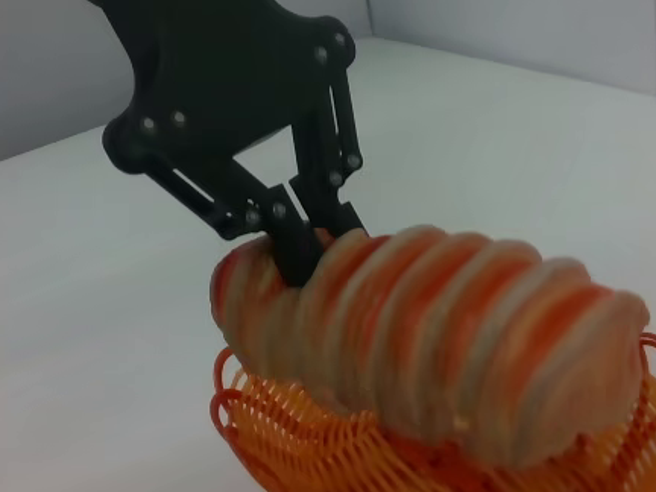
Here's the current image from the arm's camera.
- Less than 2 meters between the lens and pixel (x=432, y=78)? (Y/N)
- Y
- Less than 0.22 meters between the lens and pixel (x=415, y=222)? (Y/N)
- N
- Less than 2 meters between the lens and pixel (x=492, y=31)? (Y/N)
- Y
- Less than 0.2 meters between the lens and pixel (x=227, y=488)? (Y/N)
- N
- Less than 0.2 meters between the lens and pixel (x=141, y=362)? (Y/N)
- N
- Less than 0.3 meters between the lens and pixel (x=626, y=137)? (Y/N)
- N
